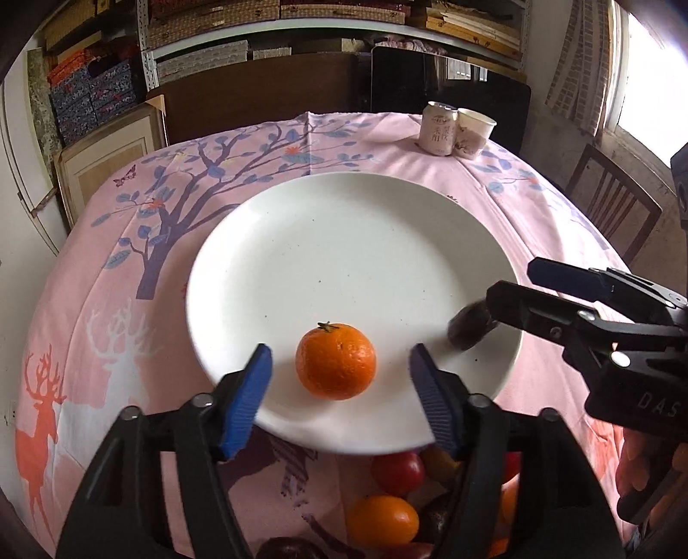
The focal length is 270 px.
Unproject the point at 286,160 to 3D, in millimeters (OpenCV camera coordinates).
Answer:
(-82, -188, 368)

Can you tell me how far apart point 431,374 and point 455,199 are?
0.29m

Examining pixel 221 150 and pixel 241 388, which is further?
pixel 221 150

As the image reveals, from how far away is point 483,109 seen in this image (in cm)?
97.7

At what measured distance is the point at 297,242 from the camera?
23.8 cm

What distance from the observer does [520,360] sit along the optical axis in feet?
0.57

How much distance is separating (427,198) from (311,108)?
0.96 metres

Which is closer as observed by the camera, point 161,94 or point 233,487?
point 233,487

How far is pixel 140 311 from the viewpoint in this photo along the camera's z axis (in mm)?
192

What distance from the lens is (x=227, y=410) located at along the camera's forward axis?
0.229ft

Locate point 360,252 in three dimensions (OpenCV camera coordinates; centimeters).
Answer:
(1.8, -2.7, 23.4)

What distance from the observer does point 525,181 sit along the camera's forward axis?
35.6cm

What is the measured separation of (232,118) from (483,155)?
95.5 centimetres

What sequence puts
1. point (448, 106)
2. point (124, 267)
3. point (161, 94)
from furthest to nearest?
point (161, 94), point (448, 106), point (124, 267)

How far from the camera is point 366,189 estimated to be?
10.51 inches

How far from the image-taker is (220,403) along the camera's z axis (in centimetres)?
7.3

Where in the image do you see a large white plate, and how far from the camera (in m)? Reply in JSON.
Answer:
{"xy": [344, 241], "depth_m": 0.242}

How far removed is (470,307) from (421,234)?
11.6cm

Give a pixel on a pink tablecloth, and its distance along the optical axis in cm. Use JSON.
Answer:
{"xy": [128, 310], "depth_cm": 19.1}

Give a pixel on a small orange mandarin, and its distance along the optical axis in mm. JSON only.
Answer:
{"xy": [335, 361], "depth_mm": 129}
